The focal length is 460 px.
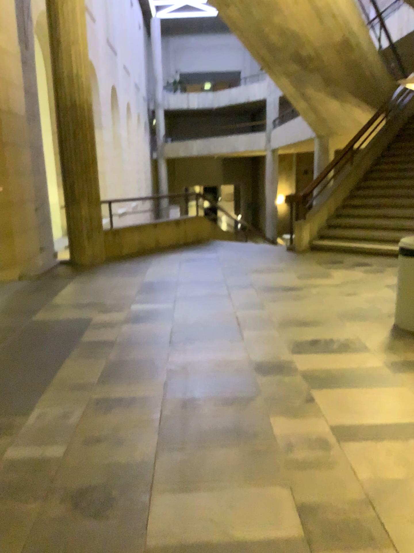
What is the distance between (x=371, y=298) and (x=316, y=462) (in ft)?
9.94

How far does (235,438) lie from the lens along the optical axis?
2.37 metres

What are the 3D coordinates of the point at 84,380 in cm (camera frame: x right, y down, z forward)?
(-83, 74, 310)

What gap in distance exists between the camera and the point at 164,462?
2.19 meters

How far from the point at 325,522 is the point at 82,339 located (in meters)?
2.61

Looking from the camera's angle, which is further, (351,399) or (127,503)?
(351,399)

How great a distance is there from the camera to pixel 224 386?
2955 mm

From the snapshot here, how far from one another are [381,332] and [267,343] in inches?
39.1

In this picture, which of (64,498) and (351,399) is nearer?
(64,498)

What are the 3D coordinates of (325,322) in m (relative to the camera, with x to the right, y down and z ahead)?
(1.09, 0.47, 4.17)

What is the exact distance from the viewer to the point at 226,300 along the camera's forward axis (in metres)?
4.89

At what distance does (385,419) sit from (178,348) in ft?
5.43

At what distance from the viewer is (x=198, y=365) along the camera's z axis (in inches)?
130

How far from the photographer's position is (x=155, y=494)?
1.98 metres

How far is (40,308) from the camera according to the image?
15.5 feet

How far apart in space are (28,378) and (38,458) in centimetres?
102

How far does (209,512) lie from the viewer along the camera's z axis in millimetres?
1862

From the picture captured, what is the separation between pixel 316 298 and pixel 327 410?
2.41 meters

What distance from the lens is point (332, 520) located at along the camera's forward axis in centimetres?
180

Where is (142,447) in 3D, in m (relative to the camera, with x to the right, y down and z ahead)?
(-0.32, 0.89, 2.32)
